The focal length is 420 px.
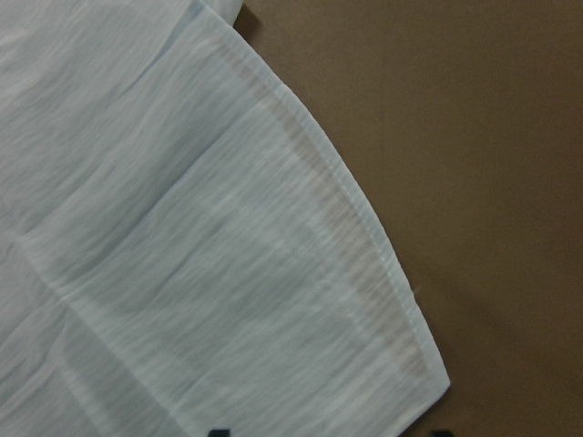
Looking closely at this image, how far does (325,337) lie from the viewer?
7.31 inches

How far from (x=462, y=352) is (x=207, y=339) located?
0.369ft

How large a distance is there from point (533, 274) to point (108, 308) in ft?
0.64

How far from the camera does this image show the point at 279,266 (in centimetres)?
19.7

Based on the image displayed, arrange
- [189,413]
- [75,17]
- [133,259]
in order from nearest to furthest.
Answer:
1. [189,413]
2. [133,259]
3. [75,17]

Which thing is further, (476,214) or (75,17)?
(75,17)

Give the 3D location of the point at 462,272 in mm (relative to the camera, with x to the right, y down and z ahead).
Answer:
(72, 24, 179)

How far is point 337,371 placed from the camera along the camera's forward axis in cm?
18.2

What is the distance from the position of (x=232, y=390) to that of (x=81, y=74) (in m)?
0.19

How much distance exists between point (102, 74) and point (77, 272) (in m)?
0.11

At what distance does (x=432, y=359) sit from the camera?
0.17m

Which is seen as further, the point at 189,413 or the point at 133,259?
the point at 133,259

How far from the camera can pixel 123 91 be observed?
23.1cm

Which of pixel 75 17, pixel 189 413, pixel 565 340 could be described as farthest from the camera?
pixel 75 17

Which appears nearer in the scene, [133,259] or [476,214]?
[476,214]

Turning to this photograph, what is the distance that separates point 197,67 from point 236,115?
3.7 centimetres

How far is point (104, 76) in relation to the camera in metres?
0.23

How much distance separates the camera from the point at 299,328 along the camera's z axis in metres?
0.19

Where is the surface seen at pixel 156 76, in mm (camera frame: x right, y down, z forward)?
(-74, -76, 228)

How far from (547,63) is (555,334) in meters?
0.12

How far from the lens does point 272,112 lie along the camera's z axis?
0.21 meters

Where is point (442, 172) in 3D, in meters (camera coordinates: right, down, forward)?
(0.067, -0.020, 0.189)

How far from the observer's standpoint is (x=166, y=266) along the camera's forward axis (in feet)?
0.69
